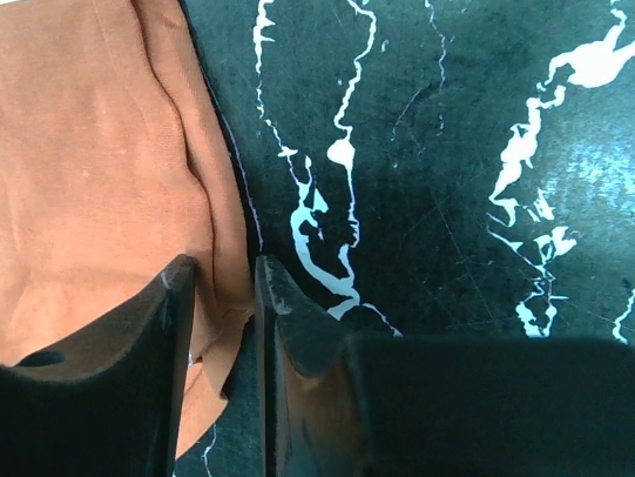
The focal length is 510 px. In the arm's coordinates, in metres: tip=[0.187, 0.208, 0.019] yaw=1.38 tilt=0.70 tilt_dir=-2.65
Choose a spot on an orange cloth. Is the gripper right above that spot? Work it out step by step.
Orange cloth: pixel (32, 143)
Spot straight below the gripper: (228, 261)
Gap right in the picture ≈ -0.072 m
Gap up in the picture ≈ 0.029 m
Picture right, in the arm's axes = (cos(yaw), sin(yaw)) = (cos(1.38), sin(1.38)) = (0.190, 0.982)
Picture up, in the arm's axes = (-sin(yaw), cos(yaw)) = (-0.982, 0.190)
Move = gap right × picture right + gap up × picture up = -0.072 × (0.190, 0.982) + 0.029 × (-0.982, 0.190) = (-0.042, -0.065) m
New position = tip + move = (0.187, 0.208) + (-0.042, -0.065) = (0.145, 0.143) m
Distance to move = √((-0.042)² + (-0.065)²) = 0.077 m
Lined up (within 0.02 m)? 0.077 ≥ 0.02, so no
